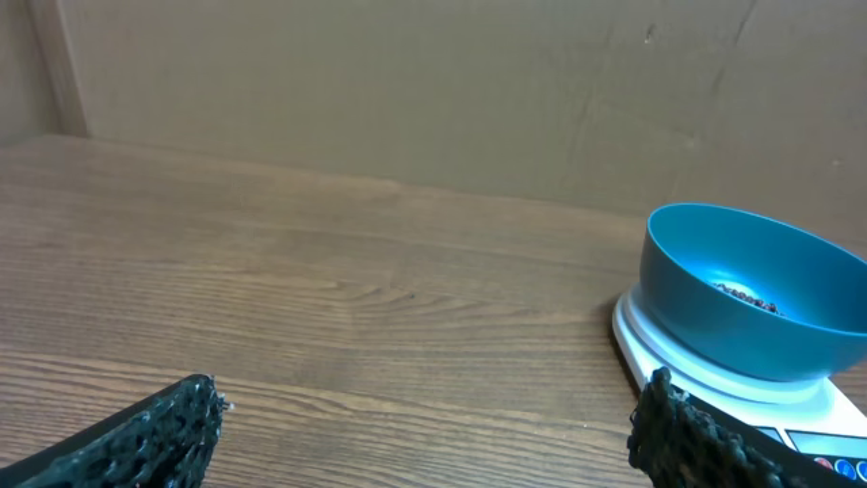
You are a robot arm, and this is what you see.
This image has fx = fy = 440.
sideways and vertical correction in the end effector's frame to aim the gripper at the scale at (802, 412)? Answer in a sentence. The gripper should go 0.253 m to the right and 0.163 m down.
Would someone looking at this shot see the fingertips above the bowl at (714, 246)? No.
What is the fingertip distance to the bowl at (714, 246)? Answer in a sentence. That's about 0.395 m.
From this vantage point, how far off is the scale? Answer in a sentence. I'd say 0.300 m.
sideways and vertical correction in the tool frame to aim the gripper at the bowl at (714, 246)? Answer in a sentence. Aligning the claw with the bowl at (714, 246) in the end effector's frame takes 0.253 m to the right and 0.103 m down.
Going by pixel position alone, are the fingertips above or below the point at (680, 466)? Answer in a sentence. In the photo, the fingertips are above the point at (680, 466).
